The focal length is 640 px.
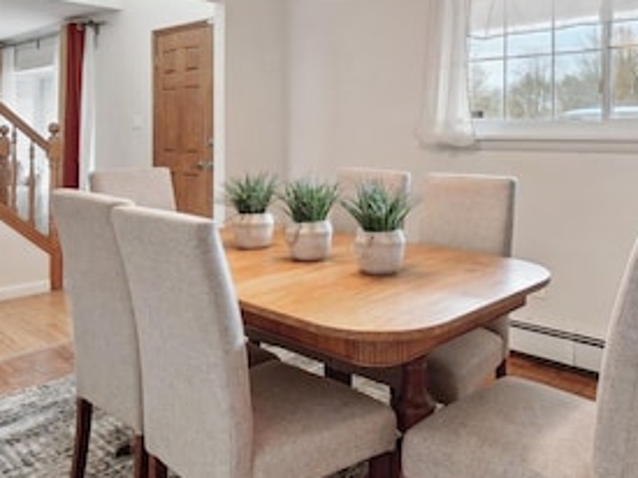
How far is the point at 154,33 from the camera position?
208 inches

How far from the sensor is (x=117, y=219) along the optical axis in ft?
5.06

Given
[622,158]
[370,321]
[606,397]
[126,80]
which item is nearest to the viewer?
[606,397]

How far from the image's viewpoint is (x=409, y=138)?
3645 millimetres

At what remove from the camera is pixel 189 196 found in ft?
16.7

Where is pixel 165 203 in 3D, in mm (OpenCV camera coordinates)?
(-654, -172, 2771)

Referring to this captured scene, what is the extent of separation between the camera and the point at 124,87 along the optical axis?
5744 millimetres

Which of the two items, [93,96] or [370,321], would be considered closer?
[370,321]

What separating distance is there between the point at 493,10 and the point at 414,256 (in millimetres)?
1654

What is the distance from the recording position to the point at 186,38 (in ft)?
16.3

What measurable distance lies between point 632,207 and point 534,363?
2.97ft

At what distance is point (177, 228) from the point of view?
4.51ft

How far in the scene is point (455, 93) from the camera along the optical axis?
10.8 ft

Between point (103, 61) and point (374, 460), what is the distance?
5279 mm

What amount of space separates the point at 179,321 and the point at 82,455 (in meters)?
0.85

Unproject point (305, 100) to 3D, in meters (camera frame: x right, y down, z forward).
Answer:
(-0.09, -0.95, 4.24)

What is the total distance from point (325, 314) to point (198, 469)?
44 centimetres

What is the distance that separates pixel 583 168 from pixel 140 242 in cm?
224

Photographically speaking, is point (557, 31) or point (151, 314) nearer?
point (151, 314)

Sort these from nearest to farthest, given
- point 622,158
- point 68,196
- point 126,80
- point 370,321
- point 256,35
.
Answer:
point 370,321
point 68,196
point 622,158
point 256,35
point 126,80

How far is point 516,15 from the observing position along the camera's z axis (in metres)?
3.08

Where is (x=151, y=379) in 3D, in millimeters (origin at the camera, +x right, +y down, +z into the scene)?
(-406, 327, 1650)
